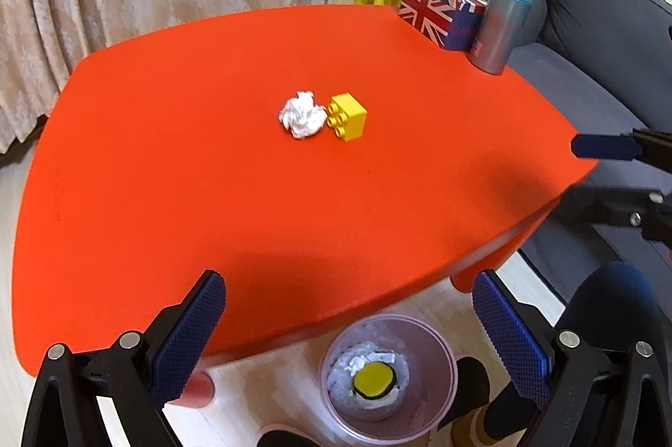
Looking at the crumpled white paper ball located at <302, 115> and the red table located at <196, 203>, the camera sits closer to the red table.
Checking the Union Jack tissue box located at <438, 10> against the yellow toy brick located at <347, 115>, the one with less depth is the yellow toy brick.
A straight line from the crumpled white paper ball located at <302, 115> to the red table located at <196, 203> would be 0.117 m long.
